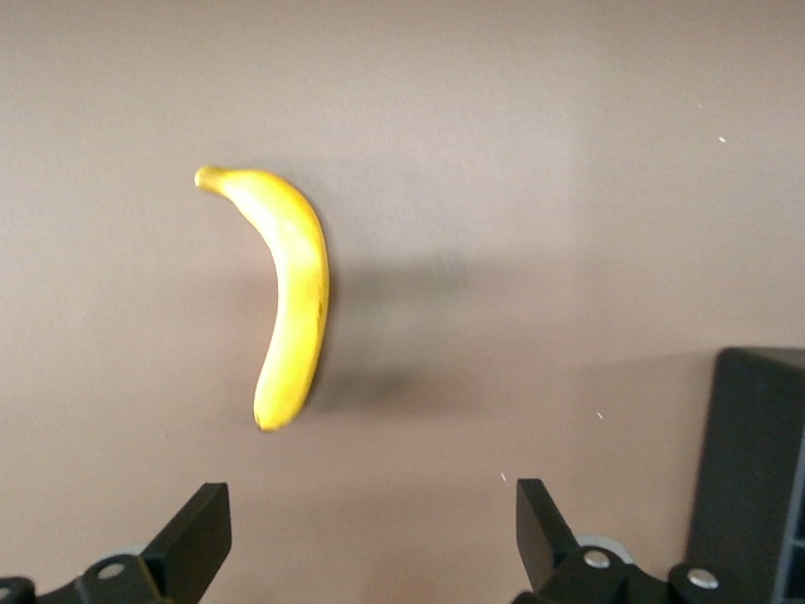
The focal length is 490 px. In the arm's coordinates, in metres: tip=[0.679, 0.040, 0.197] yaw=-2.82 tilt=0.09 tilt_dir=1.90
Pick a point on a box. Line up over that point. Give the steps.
Box: pixel (755, 478)
Where the gripper would land: (392, 341)
Gap right in the image ~ 0.244 m
Gap up in the image ~ -0.086 m
Image right, in the arm's axes = (cos(yaw), sin(yaw)) = (cos(-2.82), sin(-2.82)) = (-0.949, -0.316)
Image up, in the arm's axes = (-sin(yaw), cos(yaw)) = (0.316, -0.949)
Move = gap right * image right + gap up * image up = 0.244 * (-0.949, -0.316) + (-0.086) * (0.316, -0.949) = (-0.259, 0.005) m
Goal = tip + move = (0.679, 0.040) + (-0.259, 0.005) = (0.420, 0.045) m
Length of the move = sqrt((-0.259)**2 + 0.005**2) = 0.259 m
Lined up before moving (within 0.02 m)? 0.259 >= 0.02, so no
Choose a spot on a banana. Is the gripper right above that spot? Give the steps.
Banana: pixel (296, 296)
Where the gripper would land: (392, 341)
Gap right in the image ~ -0.061 m
Gap up in the image ~ 0.040 m
Image right, in the arm's axes = (cos(yaw), sin(yaw)) = (cos(-2.82), sin(-2.82)) = (-0.949, -0.316)
Image up, in the arm's axes = (-sin(yaw), cos(yaw)) = (0.316, -0.949)
Move = gap right * image right + gap up * image up = -0.061 * (-0.949, -0.316) + 0.040 * (0.316, -0.949) = (0.071, -0.019) m
Goal = tip + move = (0.679, 0.040) + (0.071, -0.019) = (0.750, 0.021) m
Length of the move = sqrt(0.071**2 + (-0.019)**2) = 0.073 m
Lined up (within 0.02 m)? 0.073 >= 0.02, so no
